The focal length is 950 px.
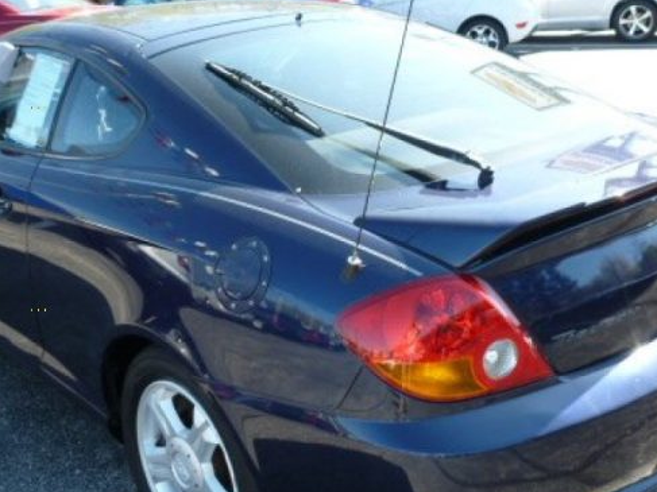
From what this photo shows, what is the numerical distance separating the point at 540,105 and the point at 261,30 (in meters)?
0.95

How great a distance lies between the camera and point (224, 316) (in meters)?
2.28

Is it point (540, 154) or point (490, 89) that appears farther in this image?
point (490, 89)

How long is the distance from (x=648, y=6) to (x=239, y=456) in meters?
14.4

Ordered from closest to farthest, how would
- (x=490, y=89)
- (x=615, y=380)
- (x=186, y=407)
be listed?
(x=615, y=380)
(x=186, y=407)
(x=490, y=89)

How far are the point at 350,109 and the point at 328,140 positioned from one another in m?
0.22

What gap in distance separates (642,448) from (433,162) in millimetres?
890

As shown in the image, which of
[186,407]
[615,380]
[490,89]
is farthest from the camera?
[490,89]

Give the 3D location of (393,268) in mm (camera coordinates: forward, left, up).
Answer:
(2066, -141, -50)

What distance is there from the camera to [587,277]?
2193 mm

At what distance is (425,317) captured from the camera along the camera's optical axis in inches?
79.3

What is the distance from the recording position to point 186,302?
2.37 m

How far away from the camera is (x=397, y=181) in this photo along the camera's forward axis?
2.45 m

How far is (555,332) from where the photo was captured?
214 centimetres

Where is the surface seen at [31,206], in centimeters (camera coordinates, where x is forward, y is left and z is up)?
(302, 96, 13)

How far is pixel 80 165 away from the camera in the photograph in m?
2.91

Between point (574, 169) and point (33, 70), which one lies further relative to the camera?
point (33, 70)

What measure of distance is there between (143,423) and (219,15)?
1.45 m

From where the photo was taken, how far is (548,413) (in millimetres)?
2058

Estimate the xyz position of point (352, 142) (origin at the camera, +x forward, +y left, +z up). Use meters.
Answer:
(2.63, -0.07, 0.29)

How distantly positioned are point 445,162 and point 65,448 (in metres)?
1.71

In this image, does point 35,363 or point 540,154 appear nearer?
point 540,154

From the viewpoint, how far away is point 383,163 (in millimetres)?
2545
